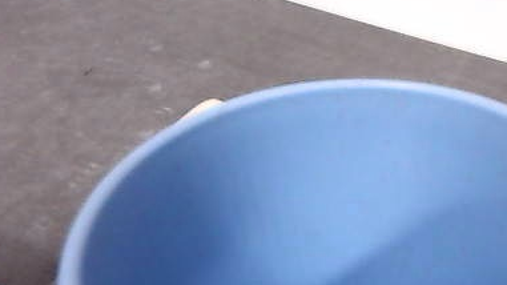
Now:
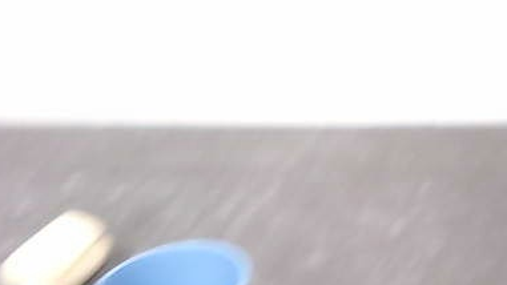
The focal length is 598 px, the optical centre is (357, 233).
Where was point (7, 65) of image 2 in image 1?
out of view
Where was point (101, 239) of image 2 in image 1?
hidden
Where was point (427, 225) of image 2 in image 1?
out of view
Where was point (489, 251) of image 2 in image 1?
out of view
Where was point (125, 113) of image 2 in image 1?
out of view
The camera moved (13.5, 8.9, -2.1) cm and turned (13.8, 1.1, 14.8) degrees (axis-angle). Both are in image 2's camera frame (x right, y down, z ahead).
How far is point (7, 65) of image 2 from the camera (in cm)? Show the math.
Same point in image 1: out of view, so can't triangulate
Estimated depth: about 86.0 cm
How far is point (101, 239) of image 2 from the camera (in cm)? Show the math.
Same point in image 1: hidden, so can't triangulate
Estimated depth: about 52.7 cm
